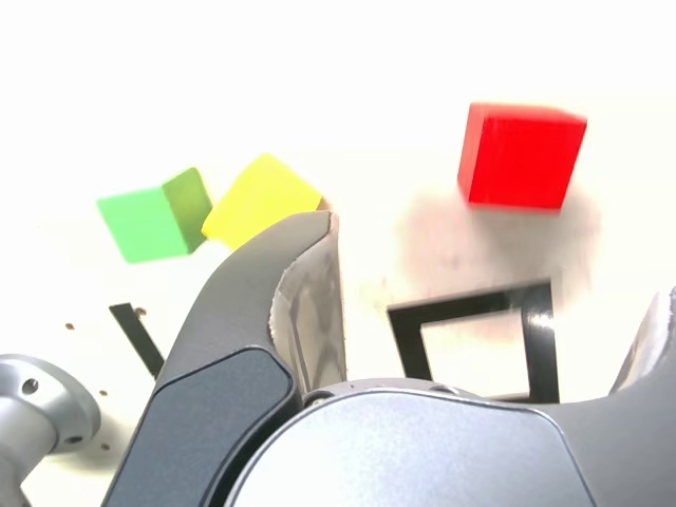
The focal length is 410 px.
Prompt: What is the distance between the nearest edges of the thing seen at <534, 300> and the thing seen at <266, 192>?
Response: 86 mm.

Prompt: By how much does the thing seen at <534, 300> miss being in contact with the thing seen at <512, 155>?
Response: 70 mm.

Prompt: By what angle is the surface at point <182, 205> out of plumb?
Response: 2°.

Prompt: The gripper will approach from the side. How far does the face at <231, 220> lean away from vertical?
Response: 87°.

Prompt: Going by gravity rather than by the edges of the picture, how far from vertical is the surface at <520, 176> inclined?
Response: 89°.

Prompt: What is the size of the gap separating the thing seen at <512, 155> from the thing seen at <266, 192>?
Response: 69 mm.

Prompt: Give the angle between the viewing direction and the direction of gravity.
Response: 28°.

